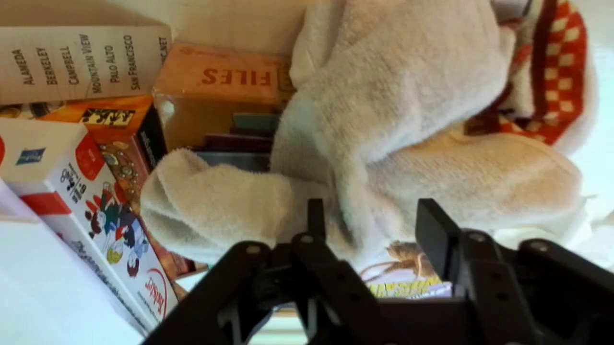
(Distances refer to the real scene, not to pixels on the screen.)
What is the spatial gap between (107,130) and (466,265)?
22.3 cm

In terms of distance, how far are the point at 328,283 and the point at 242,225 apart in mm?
80

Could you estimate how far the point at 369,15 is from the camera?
0.561 ft

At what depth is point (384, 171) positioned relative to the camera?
174mm

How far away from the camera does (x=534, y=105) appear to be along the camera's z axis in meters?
0.209

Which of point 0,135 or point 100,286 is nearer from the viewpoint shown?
point 0,135

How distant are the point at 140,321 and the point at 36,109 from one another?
0.201m

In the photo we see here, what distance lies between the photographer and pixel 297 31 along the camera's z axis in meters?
0.231

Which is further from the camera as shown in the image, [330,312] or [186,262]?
[186,262]

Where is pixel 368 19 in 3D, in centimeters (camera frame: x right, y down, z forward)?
(2.9, -7.5, 17.1)

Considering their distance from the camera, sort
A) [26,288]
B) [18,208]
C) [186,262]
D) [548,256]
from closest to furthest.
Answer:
[548,256]
[18,208]
[26,288]
[186,262]

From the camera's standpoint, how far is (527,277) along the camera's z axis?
0.114 m

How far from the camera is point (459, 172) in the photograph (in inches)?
6.75

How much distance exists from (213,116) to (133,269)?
167 millimetres

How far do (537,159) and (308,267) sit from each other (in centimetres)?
14.1

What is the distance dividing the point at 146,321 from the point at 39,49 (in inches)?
9.50

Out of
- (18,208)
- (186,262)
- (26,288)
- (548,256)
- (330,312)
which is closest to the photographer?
(330,312)

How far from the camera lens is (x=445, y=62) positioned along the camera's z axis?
16.4cm

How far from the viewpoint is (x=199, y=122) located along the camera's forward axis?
0.691 feet

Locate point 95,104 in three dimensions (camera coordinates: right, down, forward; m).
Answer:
(-0.150, -0.050, 0.247)

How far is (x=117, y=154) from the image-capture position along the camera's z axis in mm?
238

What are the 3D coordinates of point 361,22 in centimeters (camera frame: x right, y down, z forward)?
(2.6, -7.4, 17.1)

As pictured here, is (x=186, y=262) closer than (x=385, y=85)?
No
